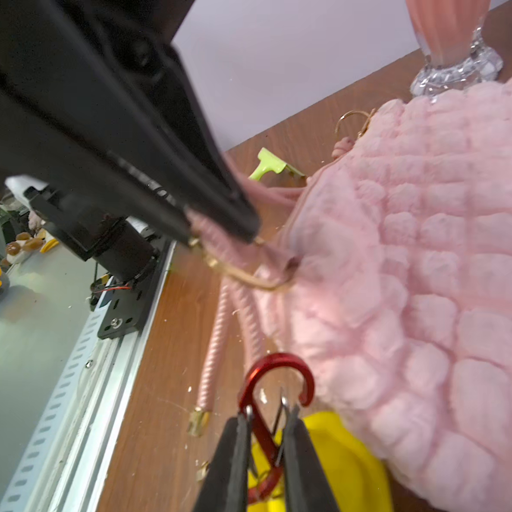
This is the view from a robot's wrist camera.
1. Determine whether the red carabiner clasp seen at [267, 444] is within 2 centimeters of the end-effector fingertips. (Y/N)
Y.
